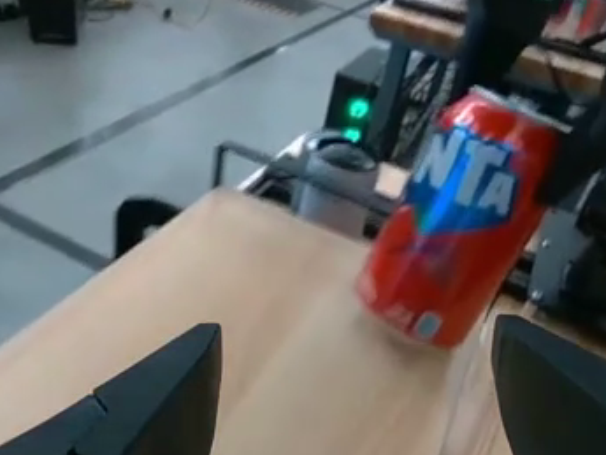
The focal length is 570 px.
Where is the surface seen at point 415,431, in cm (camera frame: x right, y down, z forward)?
(5.2, 9.5, 26.1)

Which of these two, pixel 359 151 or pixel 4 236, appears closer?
pixel 359 151

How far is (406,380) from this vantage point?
0.938 feet

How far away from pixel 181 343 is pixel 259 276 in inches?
9.40

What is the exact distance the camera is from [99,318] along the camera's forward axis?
28.2 centimetres

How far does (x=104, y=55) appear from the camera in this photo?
318.4cm

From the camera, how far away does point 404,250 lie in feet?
0.91

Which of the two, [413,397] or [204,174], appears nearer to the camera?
[413,397]

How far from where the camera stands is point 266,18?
4.13 m

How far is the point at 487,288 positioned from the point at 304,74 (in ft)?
10.79

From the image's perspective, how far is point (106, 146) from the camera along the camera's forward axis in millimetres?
2388

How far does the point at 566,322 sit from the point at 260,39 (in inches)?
138.83

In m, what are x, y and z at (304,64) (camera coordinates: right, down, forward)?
(0.009, -1.006, 3.557)

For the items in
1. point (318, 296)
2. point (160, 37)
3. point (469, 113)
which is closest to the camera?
point (469, 113)

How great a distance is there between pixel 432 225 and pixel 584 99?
1.36 metres

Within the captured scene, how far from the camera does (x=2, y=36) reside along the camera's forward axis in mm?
3137

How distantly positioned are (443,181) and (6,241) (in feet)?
6.07

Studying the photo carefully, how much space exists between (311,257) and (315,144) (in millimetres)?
150

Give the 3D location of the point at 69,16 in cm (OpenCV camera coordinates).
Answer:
(-128.1, -115.4, 313.1)

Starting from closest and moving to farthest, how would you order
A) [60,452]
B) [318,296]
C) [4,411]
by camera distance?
[60,452] → [4,411] → [318,296]

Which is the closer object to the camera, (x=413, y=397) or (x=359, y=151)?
(x=413, y=397)

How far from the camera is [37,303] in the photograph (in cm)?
161.7

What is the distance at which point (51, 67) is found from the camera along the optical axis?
2942mm
